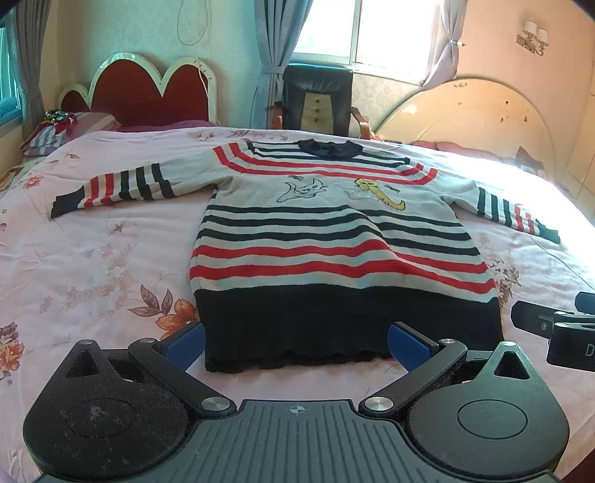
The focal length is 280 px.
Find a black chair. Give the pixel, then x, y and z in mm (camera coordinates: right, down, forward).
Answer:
(315,100), at (123, -1011, 1586)

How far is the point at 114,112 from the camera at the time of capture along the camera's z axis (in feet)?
5.089

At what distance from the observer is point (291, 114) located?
1.623 metres

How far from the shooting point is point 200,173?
0.468 m

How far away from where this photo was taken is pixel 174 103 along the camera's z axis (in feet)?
5.223

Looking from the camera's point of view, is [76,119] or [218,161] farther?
[76,119]

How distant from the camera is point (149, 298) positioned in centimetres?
26.6

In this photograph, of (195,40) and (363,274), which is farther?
(195,40)

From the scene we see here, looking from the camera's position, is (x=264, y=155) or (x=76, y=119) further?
(x=76, y=119)

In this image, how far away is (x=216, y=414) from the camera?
5.9 centimetres

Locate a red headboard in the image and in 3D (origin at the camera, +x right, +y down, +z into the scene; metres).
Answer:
[148,93], at (-1.055, -1.168, 1.511)

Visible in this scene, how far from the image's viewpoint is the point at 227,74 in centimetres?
155.2

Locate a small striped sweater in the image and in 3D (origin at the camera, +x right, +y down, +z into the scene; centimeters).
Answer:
(327, 238), at (3.6, -2.3, 33.2)

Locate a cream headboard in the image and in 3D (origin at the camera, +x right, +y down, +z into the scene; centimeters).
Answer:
(472, 122), at (136.2, -104.8, 165.1)

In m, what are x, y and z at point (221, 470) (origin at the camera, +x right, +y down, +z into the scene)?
(-0.015, 0.042, 0.042)

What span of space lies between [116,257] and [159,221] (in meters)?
0.086

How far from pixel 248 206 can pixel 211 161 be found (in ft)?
0.612

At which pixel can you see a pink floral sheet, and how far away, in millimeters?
(93, 268), 292 millimeters

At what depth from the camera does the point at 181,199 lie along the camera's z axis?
1.358ft

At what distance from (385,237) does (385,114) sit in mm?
1825

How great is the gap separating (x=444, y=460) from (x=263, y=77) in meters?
1.881

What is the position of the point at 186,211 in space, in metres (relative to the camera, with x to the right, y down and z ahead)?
(-0.164, -0.068, 0.387)
